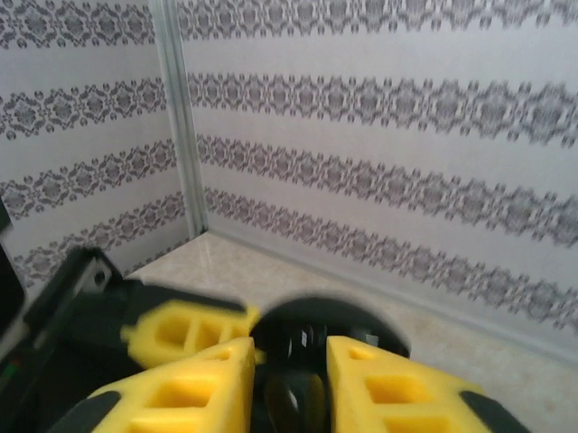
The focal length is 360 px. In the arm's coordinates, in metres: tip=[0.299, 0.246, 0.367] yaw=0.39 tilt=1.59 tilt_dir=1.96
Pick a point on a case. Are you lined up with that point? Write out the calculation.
Case: pixel (330, 327)
Going straight down, the gripper lands at: (292, 378)
Offset right in the image ≈ 0.011 m
Offset up in the image ≈ 0.008 m
Image right, in the arm's axes = (cos(yaw), sin(yaw)) = (cos(0.39), sin(0.39)) = (0.925, 0.380)
Image up, in the arm's axes = (-sin(yaw), cos(yaw)) = (-0.380, 0.925)
Move = offset right × image right + offset up × image up = 0.011 × (0.925, 0.380) + 0.008 × (-0.380, 0.925) = (0.007, 0.012) m
New position = tip + move = (0.299, 0.246) + (0.007, 0.012) = (0.306, 0.258) m
Distance to move = √(0.007² + 0.012²) = 0.014 m
Lined up (within 0.02 m)? 0.014 < 0.02, so yes
